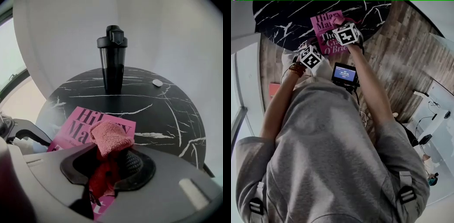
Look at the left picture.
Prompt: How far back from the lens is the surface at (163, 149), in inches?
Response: Approx. 4.9 in

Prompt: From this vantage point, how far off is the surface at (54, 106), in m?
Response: Approx. 0.216 m

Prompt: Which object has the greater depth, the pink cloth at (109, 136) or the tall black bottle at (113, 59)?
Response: The tall black bottle

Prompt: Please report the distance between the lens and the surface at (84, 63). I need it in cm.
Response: Approx. 50.5 cm

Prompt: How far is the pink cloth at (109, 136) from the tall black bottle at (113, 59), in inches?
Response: Approx. 7.7 in

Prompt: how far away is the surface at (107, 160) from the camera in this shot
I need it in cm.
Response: Approx. 8.0 cm

